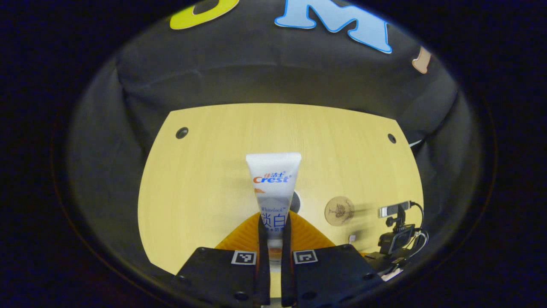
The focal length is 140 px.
Q: How long would a straight line from the surface at 210,76 to the surface at 201,141 be?
A: 301 mm
Q: Let me know the depth of the surface at 201,141.
A: 445 mm
Q: Which sits further from the lens, the surface at 210,76 or the surface at 322,205?
A: The surface at 210,76
Q: Which would the camera see as farther away: the surface at 252,114 or the surface at 316,71?
A: The surface at 252,114
